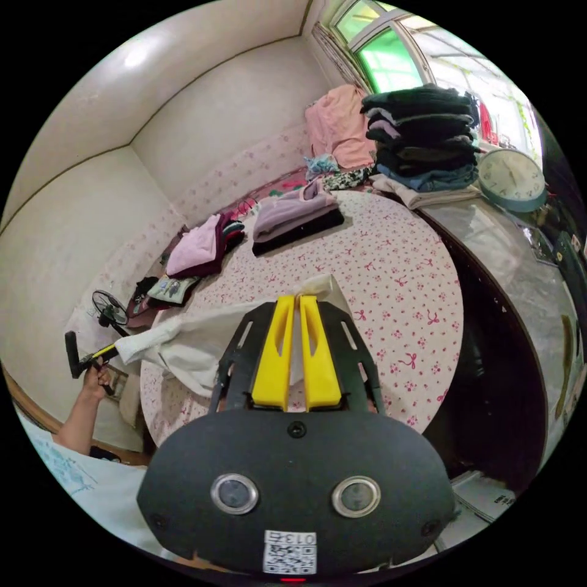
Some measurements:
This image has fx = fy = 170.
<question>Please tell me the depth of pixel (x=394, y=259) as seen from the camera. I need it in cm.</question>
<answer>about 39.1 cm</answer>
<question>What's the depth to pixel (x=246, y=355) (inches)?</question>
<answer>about 3.0 in</answer>
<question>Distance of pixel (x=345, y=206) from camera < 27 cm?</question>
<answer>no</answer>
